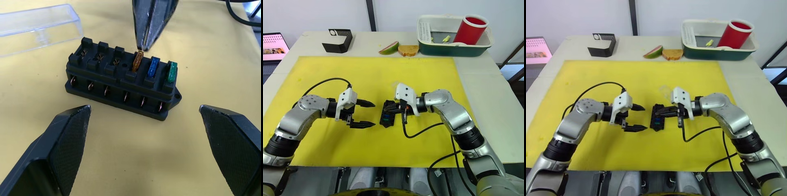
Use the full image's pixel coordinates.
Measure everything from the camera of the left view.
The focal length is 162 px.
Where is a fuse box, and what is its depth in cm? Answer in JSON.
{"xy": [122, 87], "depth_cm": 13.2}
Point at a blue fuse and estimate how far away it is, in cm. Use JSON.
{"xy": [153, 66], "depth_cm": 13.2}
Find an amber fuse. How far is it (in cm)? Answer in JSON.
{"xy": [138, 61], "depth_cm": 13.3}
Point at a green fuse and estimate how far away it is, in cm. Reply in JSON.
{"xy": [171, 72], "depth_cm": 13.0}
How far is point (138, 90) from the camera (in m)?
0.131
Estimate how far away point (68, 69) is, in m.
0.137
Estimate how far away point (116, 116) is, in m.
0.143
